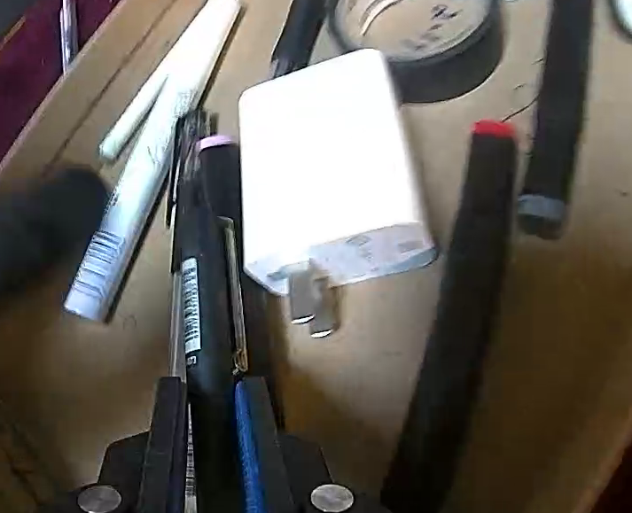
Give me the depth of the surface at [629, 455].
I'd say 10.7 cm.
Say which is more distant from the camera: the surface at [600, 43] or the surface at [80, 392].
I think the surface at [80, 392].
Looking at this photo, would you say the surface at [50, 163] is nearer to the camera than the surface at [490, 470]? Yes or no?
no
please estimate depth for the surface at [328, 440]
13.1 cm or so.
How far is the surface at [19, 169] from where the picture was taken?
18.2 cm.
How far is the surface at [490, 470] from the surface at [19, 169]?
Close to 18.6 cm.
